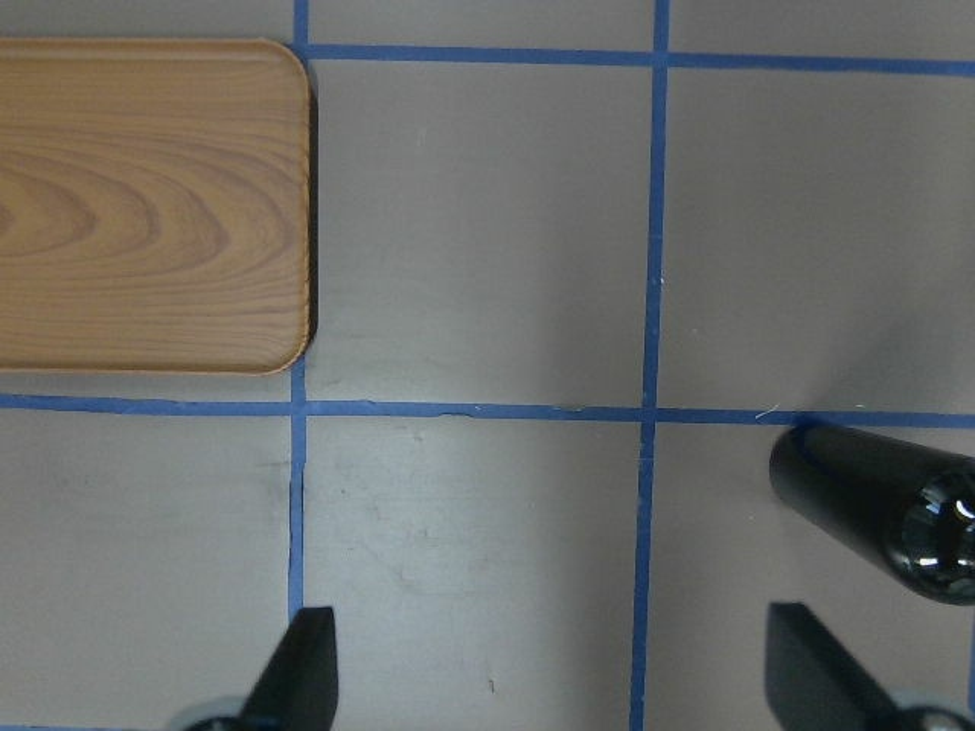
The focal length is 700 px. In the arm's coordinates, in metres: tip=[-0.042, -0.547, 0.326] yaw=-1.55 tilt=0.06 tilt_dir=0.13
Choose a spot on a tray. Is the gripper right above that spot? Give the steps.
Tray: at (157, 160)
Where the gripper would land: (513, 428)
Error right in the image ≈ -0.237 m
Error up in the image ≈ 0.184 m
Image right, in the arm's axes = (cos(yaw), sin(yaw)) = (cos(-1.55), sin(-1.55)) = (0.021, -1.000)
Image up, in the arm's axes = (-sin(yaw), cos(yaw)) = (1.000, 0.021)
Move = error right · image right + error up · image up = -0.237 · (0.021, -1.000) + 0.184 · (1.000, 0.021) = (0.179, 0.241) m
New position = tip + move = (-0.042, -0.547) + (0.179, 0.241) = (0.137, -0.306) m
Length of the move = √(0.179² + 0.241²) = 0.300 m
Lined up (within 0.02 m)? 0.300 ≥ 0.02, so no
